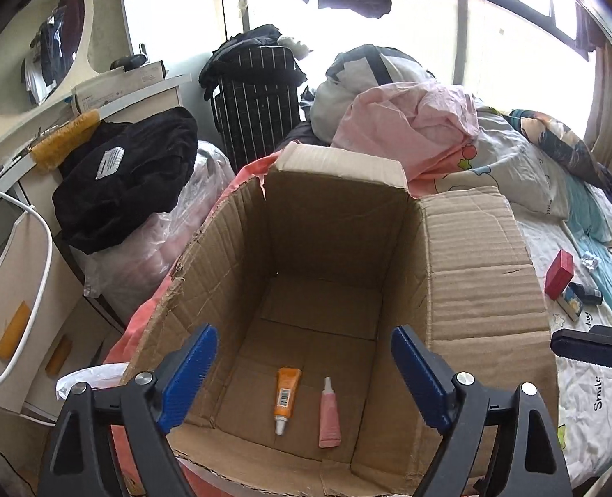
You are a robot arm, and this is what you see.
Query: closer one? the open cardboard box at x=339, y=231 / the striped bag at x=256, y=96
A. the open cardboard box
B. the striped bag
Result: A
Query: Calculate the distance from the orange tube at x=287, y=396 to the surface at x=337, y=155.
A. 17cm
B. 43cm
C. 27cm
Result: C
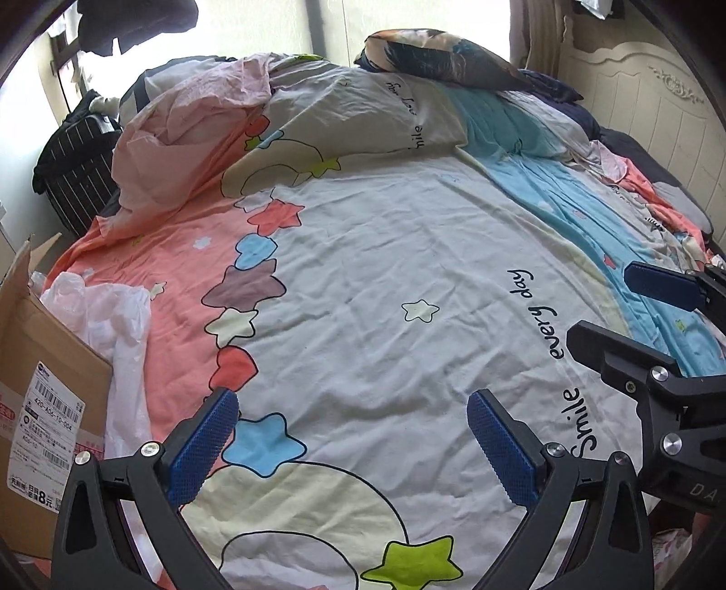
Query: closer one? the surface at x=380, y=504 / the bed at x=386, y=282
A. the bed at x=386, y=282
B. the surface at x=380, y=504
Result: B
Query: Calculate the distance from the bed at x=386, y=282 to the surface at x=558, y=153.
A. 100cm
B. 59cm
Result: B
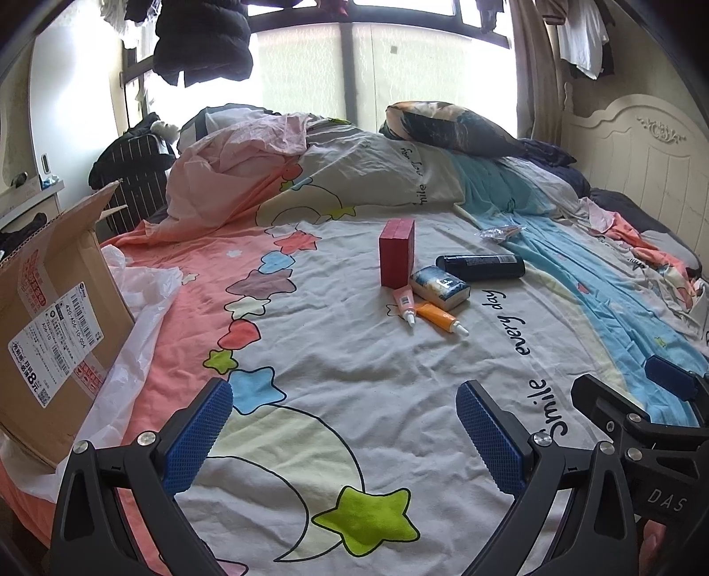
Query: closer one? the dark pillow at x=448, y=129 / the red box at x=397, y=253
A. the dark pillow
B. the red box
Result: B
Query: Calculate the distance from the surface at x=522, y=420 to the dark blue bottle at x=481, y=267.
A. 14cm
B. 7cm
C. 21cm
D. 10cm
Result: C
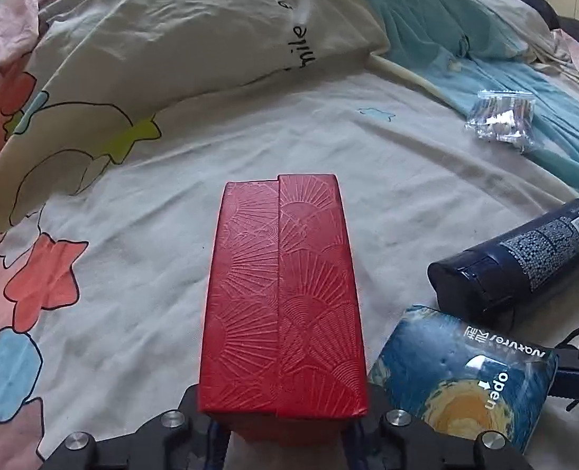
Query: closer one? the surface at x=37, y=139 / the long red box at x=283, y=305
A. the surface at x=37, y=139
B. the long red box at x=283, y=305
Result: B
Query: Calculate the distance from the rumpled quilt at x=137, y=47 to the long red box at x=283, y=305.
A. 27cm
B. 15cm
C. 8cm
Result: A
